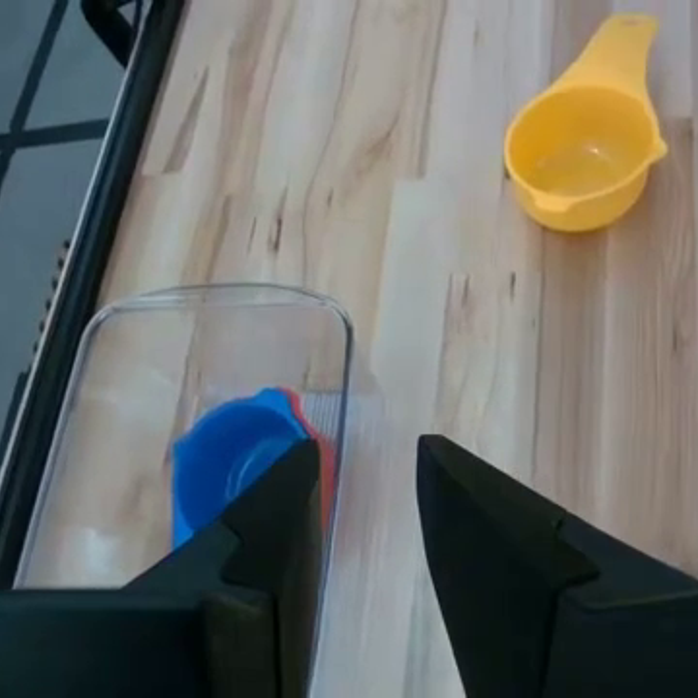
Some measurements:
Operator: What move do the gripper fingers need, in their own frame, to reach the yellow cup at [576, 159]? Answer in a sentence.
Robot: Expressed in the hand's own frame, the displacement to the yellow cup at [576, 159] is 149 millimeters right, 38 millimeters up and 294 millimeters forward.
Operator: What lateral offset separates the blue cup at [231, 456] from the gripper's fingertips? Answer in a sentence.
Robot: The off-center distance of the blue cup at [231, 456] from the gripper centerline is 54 millimeters left.
Operator: how far do the fingers have to go forward to get to the blue cup at [231, 456]
Answer in a sentence.
Robot: Along the gripper's pointing direction, the blue cup at [231, 456] lies ahead of the fingertips by 219 millimeters.
